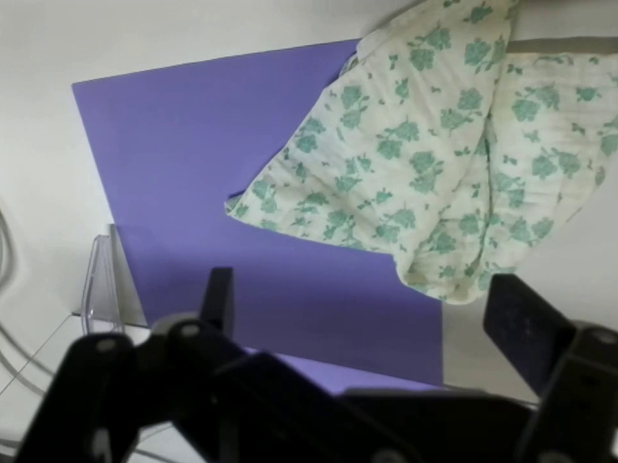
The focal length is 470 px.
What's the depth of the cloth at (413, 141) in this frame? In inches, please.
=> That's 11.4 in.
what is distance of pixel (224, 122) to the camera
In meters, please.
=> Looks like 0.338 m.
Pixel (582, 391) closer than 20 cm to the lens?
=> yes
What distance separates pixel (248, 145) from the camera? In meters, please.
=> It's about 0.343 m away.
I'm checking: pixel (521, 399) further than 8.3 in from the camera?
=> yes
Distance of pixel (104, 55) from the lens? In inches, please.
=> Estimated at 12.9 in.
